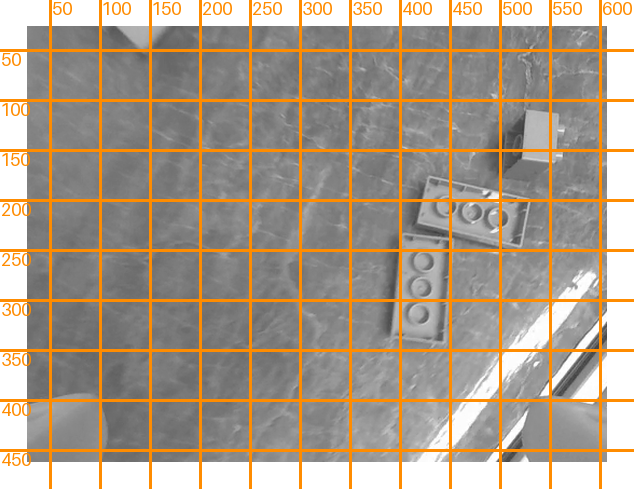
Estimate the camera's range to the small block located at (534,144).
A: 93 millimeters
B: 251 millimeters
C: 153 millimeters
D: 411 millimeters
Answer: B
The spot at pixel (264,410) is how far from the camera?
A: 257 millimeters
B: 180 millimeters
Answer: A
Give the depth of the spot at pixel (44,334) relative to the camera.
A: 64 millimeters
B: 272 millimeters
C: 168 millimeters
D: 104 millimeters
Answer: B
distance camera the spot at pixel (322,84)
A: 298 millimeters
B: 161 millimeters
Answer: A
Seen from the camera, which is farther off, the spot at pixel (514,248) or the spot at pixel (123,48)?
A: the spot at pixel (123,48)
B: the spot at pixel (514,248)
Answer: A
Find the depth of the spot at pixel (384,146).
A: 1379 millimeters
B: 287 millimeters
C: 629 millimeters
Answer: B
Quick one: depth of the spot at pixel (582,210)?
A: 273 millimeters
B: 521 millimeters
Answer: A
